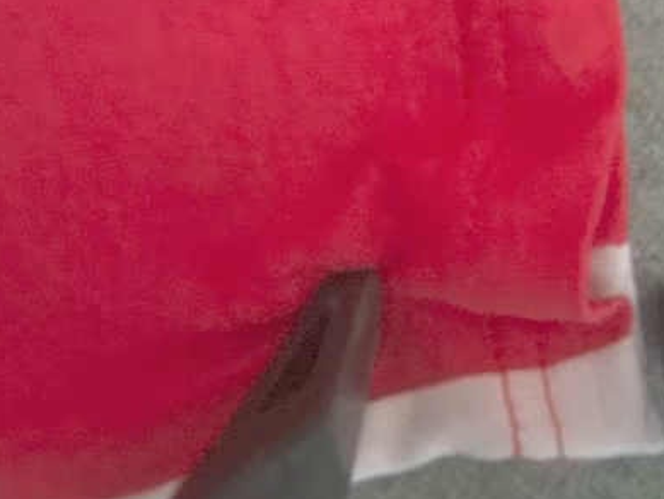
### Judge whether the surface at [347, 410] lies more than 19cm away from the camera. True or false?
False

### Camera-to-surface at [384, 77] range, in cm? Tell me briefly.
The surface at [384, 77] is at a depth of 9.6cm.

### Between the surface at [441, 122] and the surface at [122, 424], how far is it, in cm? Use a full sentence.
Measured point to point, the surface at [122, 424] and the surface at [441, 122] are 5.1cm apart.

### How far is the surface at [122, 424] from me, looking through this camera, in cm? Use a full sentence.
From the viewpoint of this photo, the surface at [122, 424] is 10.5cm away.

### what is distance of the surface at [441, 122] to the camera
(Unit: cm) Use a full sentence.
In camera coordinates, the surface at [441, 122] has a depth of 9.6cm.

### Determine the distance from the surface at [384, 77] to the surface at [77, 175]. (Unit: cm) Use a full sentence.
The Euclidean distance from the surface at [384, 77] to the surface at [77, 175] measures 3.6cm.

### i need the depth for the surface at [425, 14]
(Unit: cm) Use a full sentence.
In camera coordinates, the surface at [425, 14] has a depth of 9.5cm.

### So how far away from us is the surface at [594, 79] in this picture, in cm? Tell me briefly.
The surface at [594, 79] appears at a camera distance of 9.1cm.

